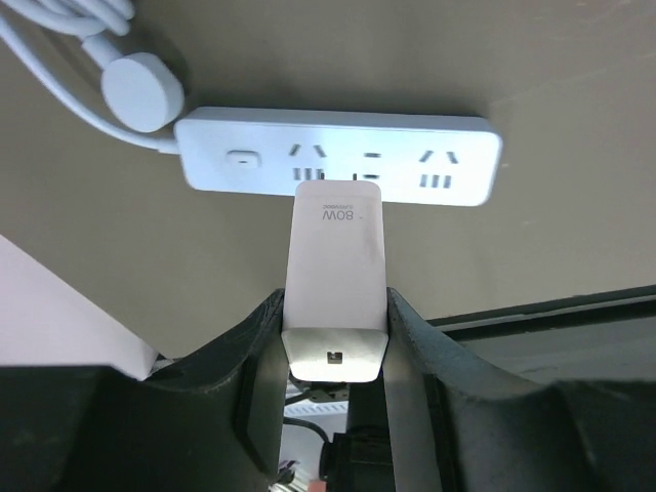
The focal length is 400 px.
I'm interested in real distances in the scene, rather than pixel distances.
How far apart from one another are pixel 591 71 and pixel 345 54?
0.401ft

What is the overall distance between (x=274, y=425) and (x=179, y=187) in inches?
8.66

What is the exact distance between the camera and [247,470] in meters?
0.078

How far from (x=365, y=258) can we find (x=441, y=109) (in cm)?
13.3

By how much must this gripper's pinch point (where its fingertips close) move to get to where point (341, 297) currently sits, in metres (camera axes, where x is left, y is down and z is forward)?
(-0.002, -0.004, -0.032)

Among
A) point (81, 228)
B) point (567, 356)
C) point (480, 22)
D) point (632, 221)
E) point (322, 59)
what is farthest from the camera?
point (567, 356)

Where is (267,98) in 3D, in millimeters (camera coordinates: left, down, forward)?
(38, -84, 226)

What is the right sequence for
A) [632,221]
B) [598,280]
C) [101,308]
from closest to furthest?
[632,221]
[598,280]
[101,308]

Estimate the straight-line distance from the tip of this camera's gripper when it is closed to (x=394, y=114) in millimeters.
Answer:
119

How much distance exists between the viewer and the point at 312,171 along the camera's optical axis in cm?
22.2

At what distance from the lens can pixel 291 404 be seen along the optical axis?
0.474m

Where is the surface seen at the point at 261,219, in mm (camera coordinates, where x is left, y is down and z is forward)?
(53, -20, 296)

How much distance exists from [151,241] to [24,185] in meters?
0.099

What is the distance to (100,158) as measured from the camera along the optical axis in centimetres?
27.2

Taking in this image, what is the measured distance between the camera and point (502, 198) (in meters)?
0.256

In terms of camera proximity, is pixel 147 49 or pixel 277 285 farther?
pixel 277 285

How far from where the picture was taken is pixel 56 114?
25.1 cm

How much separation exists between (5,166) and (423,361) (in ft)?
1.119

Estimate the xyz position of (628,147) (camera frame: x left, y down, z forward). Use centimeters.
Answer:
(-16.5, -5.6, 22.1)

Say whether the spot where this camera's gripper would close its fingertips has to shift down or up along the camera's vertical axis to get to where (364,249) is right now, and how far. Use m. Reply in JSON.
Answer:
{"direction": "up", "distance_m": 0.018}

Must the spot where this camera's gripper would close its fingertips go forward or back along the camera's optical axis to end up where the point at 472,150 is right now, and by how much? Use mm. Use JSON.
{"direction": "forward", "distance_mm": 55}

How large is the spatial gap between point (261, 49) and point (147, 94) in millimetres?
62

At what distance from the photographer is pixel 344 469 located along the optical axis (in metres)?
0.330

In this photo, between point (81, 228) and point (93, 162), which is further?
point (81, 228)

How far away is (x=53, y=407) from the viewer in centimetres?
3.3

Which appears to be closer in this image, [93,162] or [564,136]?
[564,136]

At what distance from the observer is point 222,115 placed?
0.706ft
